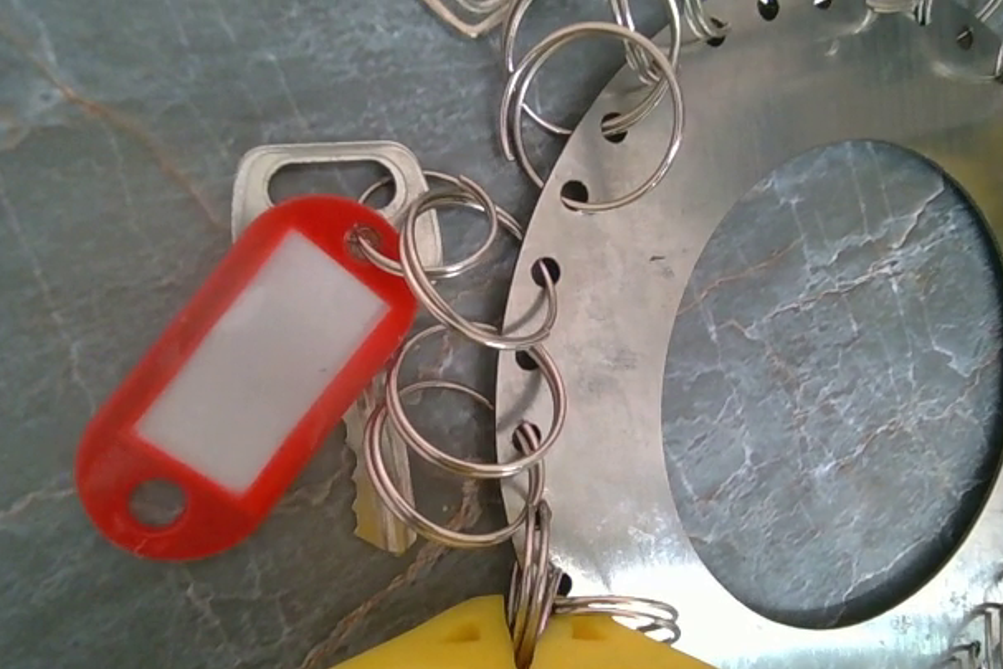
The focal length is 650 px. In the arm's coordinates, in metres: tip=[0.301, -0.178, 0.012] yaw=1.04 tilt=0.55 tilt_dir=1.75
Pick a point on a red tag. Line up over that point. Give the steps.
Red tag: pixel (296, 321)
Spot straight below the gripper: (512, 623)
Offset right in the picture ≈ -0.029 m
Offset up in the picture ≈ 0.045 m
Picture right, in the arm's axes = (cos(yaw), sin(yaw)) = (cos(1.04), sin(1.04)) = (0.506, 0.862)
Picture up, in the arm's axes = (-sin(yaw), cos(yaw)) = (-0.862, 0.506)
Move = offset right × picture right + offset up × picture up = -0.029 × (0.506, 0.862) + 0.045 × (-0.862, 0.506) = (-0.053, -0.002) m
New position = tip + move = (0.301, -0.178) + (-0.053, -0.002) = (0.248, -0.180) m
Distance to move = √((-0.053)² + (-0.002)²) = 0.053 m
Lined up before the move (within 0.02 m)? 0.053 ≥ 0.02, so no
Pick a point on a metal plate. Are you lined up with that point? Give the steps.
Metal plate: pixel (810, 78)
Spot straight below the gripper: (512, 623)
Offset right in the picture ≈ 0.055 m
Offset up in the picture ≈ 0.084 m
Picture right, in the arm's axes = (cos(yaw), sin(yaw)) = (cos(1.04), sin(1.04)) = (0.506, 0.862)
Picture up, in the arm's axes = (-sin(yaw), cos(yaw)) = (-0.862, 0.506)
Move = offset right × picture right + offset up × picture up = 0.055 × (0.506, 0.862) + 0.084 × (-0.862, 0.506) = (-0.045, 0.090) m
New position = tip + move = (0.301, -0.178) + (-0.045, 0.090) = (0.256, -0.088) m
Distance to move = √((-0.045)² + 0.090²) = 0.101 m
Lined up (within 0.02 m)? 0.101 ≥ 0.02, so no
